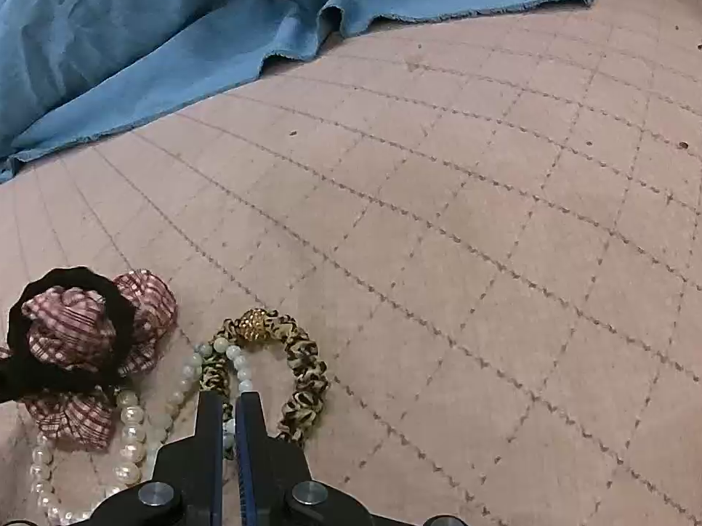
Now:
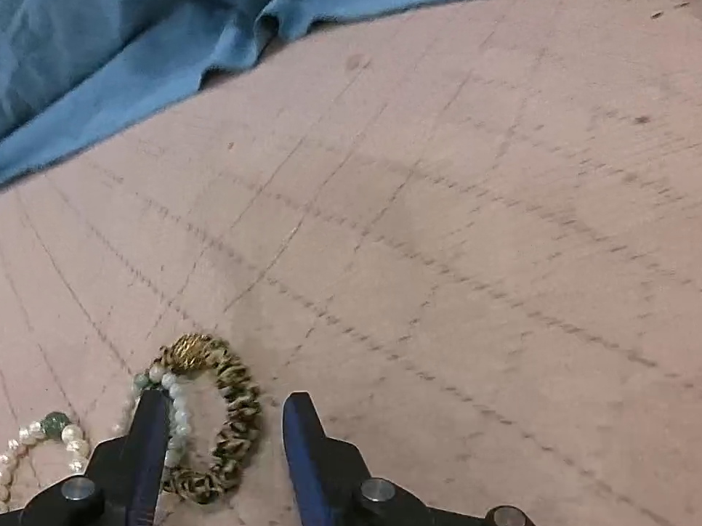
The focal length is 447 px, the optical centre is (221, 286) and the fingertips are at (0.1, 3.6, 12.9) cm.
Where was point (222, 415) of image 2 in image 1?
[287, 387]
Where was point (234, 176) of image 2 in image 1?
[297, 161]
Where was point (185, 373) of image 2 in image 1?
[249, 345]
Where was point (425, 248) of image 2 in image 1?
[483, 244]
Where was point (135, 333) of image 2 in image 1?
[195, 305]
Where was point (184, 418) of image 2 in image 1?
[248, 389]
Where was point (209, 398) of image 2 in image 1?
[270, 371]
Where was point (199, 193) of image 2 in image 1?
[261, 175]
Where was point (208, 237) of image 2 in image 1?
[271, 218]
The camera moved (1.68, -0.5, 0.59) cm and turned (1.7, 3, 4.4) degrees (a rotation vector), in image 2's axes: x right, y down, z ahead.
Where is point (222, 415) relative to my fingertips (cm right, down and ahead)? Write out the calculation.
In image 1: (287, 387)
Lens distortion: small
Corrected for the turn = (287, 387) rotated by (-1.7, -3, -4.4) degrees = (272, 396)
Disparity in x = 272 - 222 = 50 px
Pixels from centre = 272 - 221 = 51 px
Depth = (focal length * move right - pixels from centre * move ahead) / disparity = (447 * 1.68 - 51 * 0.59) / 50 = (750.96 - 30.09) / 50 = 720.87 / 50 = 14.4 cm
Right of the camera = (x - centre x) * depth / focal length = (222 - 221) * 14.4 / 447 = 0.0 cm
Down from the camera = (y - centre y) * depth / focal length = (415 - 286) * 14.4 / 447 = 4.2 cm
From the fingertips = (right, down, depth) - fingertips = (0.0, 4.2, 14.4) - (0.1, 3.6, 12.9) = (-0.1, 0.6, 1.5) cm
Would closing now pinch that exact spot? maybe
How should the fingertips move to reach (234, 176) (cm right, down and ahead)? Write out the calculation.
In image 1: (297, 161)
Lens distortion: too large to triangulate
Depth by eye ≈ 23.0 cm
Right of the camera = (x - centre x) * depth / focal length = (234 - 221) * 23.0 / 447 = 0.7 cm
Down from the camera = (y - centre y) * depth / focal length = (176 - 286) * 23.0 / 447 = -5.7 cm
From the fingertips = (right, down, depth) - fingertips = (0.7, -5.7, 23.0) - (0.1, 3.6, 12.9) = (0.6, -9.3, 10.1) cm
Would closing now pinch that exact spot? no
